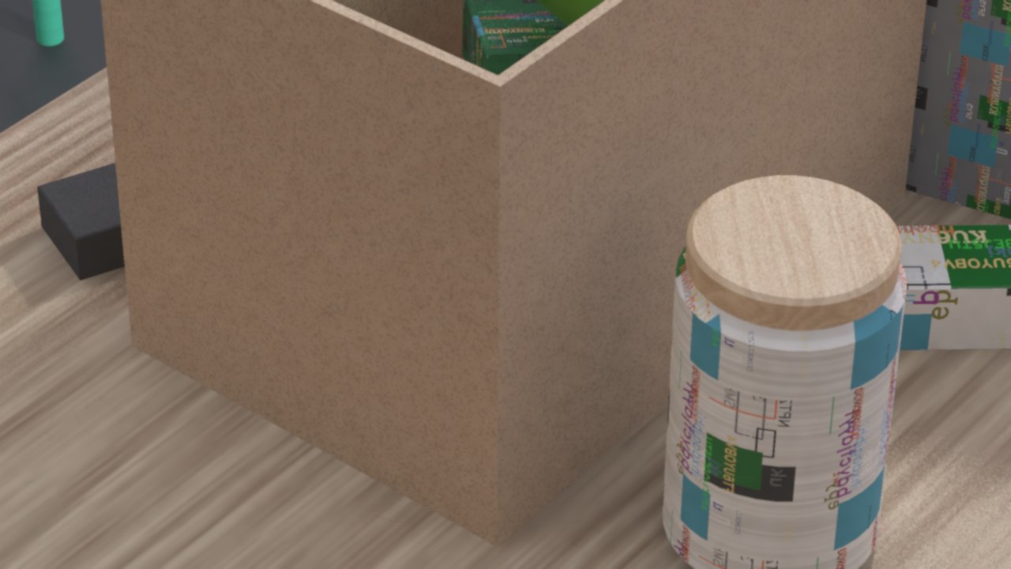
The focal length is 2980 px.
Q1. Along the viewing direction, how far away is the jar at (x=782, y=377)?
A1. 1.08 m

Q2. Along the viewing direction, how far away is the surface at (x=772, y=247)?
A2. 1.09 m

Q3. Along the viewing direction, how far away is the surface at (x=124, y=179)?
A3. 1.22 m

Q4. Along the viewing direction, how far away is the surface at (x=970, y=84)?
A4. 1.32 m

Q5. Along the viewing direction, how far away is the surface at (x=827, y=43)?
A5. 1.24 m

